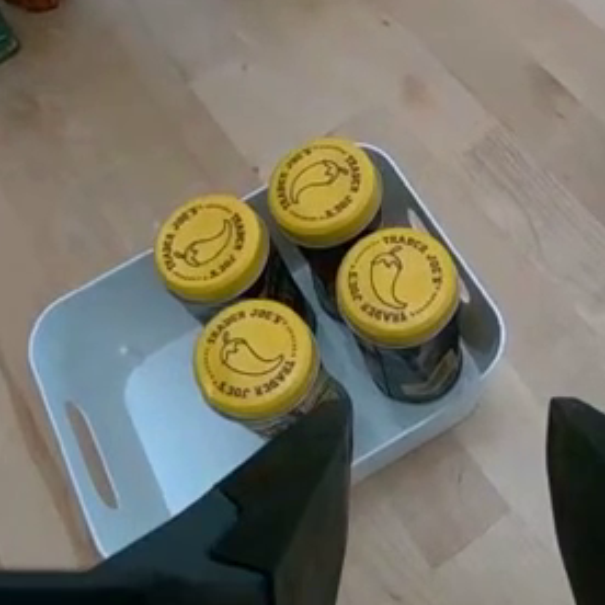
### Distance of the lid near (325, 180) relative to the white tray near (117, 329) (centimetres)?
15.1 centimetres.

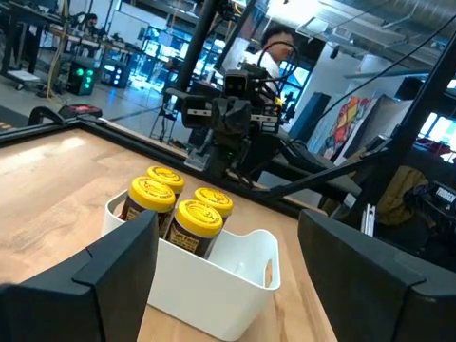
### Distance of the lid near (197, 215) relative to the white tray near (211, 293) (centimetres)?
7.7 centimetres.

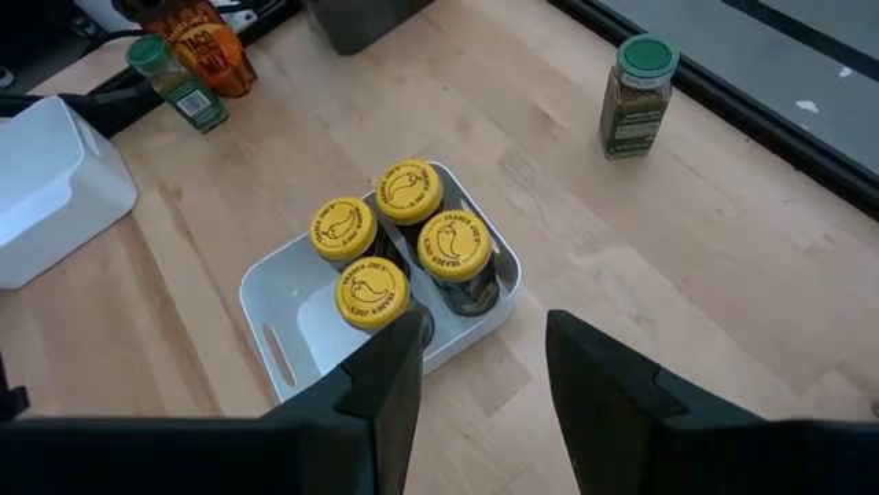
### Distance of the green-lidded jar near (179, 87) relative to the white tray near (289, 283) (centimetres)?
27.0 centimetres.

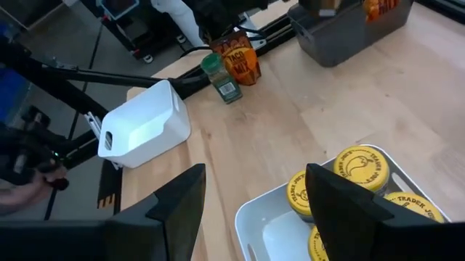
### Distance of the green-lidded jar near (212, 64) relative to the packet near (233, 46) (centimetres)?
6.1 centimetres.

